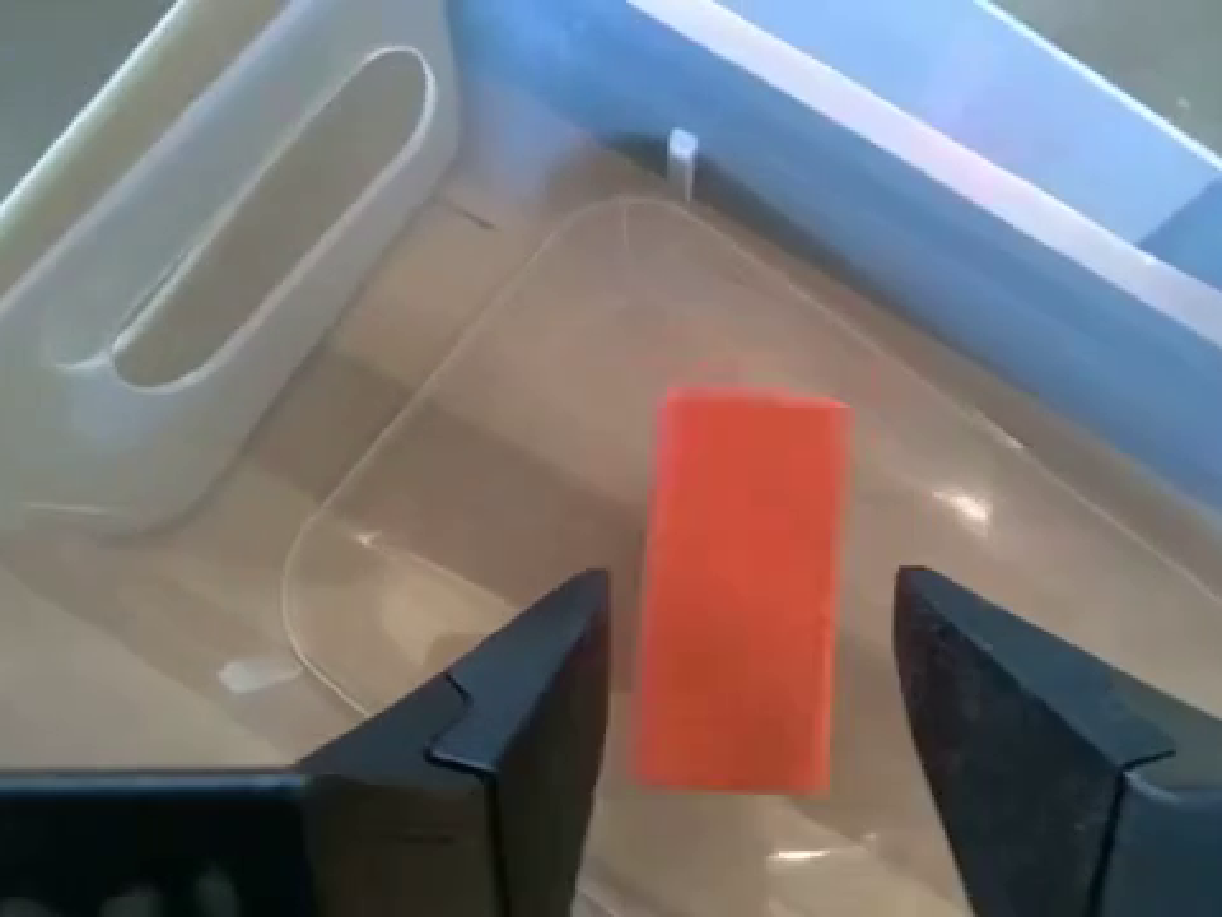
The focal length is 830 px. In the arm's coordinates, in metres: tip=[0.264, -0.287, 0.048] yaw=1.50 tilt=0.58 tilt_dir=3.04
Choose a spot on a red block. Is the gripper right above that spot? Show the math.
Red block: at (739, 615)
Where the gripper would land: (763, 601)
Error right in the image ≈ -0.003 m
Error up in the image ≈ -0.001 m
Image right, in the arm's axes = (cos(yaw), sin(yaw)) = (cos(1.50), sin(1.50)) = (0.071, 0.997)
Image up, in the arm's axes = (-sin(yaw), cos(yaw)) = (-0.997, 0.071)
Move = error right * image right + error up * image up = -0.003 * (0.071, 0.997) + (-0.001) * (-0.997, 0.071) = (0.001, -0.003) m
New position = tip + move = (0.264, -0.287) + (0.001, -0.003) = (0.265, -0.290) m
Distance to move = sqrt(0.001^2 + (-0.003)^2) = 0.003 m
Lined up (within 0.02 m)? 0.003 < 0.02, so yes
